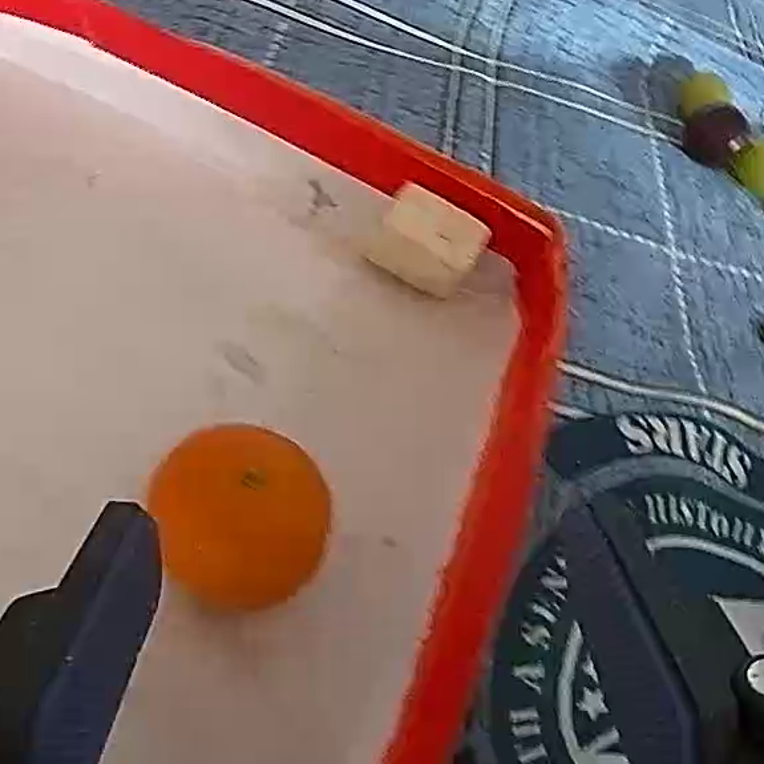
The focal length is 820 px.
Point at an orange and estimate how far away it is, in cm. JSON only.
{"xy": [237, 502], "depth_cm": 14.1}
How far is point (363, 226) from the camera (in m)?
0.236
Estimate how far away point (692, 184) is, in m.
0.302
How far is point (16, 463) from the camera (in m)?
0.160
